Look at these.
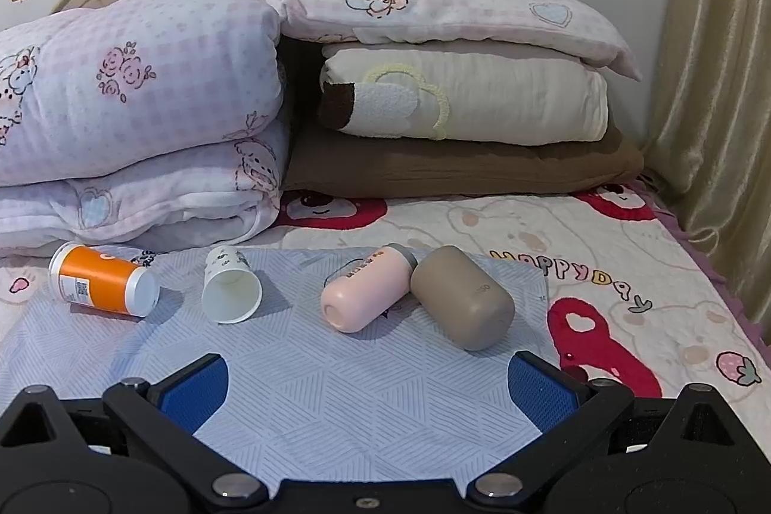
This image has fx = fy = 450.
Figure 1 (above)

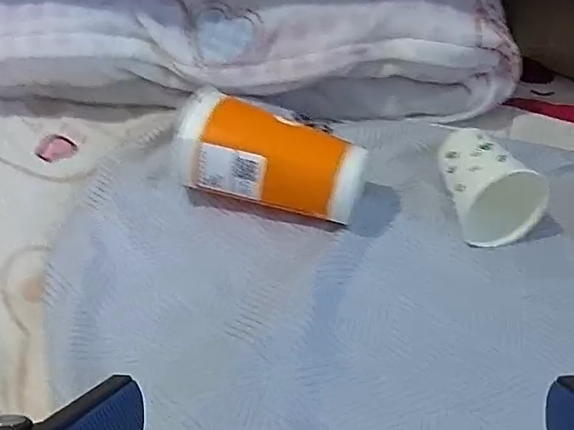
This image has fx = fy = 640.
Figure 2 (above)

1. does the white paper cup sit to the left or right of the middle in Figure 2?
right
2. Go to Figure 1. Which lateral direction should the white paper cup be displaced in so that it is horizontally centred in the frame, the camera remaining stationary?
right
